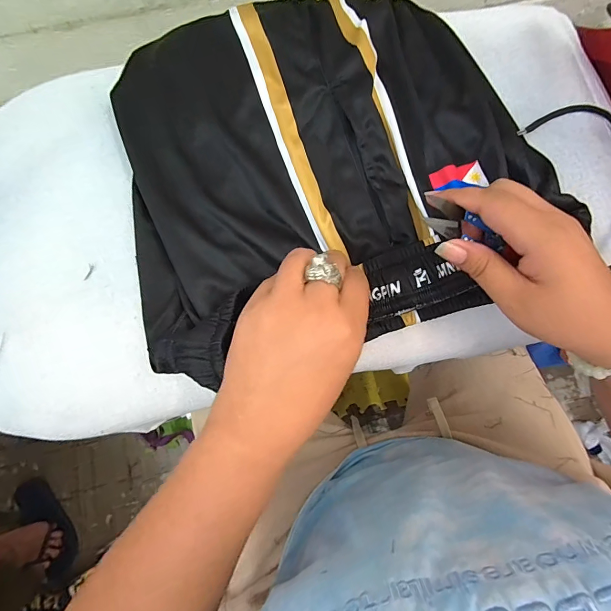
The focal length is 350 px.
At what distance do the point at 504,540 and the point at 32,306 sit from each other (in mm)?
364

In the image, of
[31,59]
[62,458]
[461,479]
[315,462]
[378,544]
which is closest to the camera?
[378,544]

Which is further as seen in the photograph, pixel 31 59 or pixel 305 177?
pixel 31 59

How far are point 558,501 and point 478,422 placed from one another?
0.242 meters

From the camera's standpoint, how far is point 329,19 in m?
0.288

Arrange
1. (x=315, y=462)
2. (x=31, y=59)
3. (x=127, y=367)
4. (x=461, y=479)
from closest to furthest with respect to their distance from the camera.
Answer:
(x=461, y=479) < (x=127, y=367) < (x=315, y=462) < (x=31, y=59)

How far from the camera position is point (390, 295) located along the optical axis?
26.0 cm

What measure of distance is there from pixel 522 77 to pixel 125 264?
390mm

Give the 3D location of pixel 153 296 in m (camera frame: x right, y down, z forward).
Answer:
(-0.118, -0.009, 0.284)

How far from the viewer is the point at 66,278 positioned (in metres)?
0.298

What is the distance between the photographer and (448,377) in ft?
1.616

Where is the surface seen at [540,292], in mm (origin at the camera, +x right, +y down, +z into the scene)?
(140, -8, 199)

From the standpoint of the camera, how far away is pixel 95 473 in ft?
3.347

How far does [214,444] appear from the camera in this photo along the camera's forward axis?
0.207 meters

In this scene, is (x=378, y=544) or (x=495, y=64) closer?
(x=378, y=544)

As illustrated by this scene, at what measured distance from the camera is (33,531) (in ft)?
3.126

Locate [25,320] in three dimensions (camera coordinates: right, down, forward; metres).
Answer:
(-0.223, 0.011, 0.299)

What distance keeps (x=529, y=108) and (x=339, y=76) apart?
0.579ft

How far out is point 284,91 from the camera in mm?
276

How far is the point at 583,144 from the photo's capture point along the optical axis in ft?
0.938

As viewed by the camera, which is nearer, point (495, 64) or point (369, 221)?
point (369, 221)

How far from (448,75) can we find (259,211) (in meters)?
0.201

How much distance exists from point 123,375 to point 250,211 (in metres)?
0.164
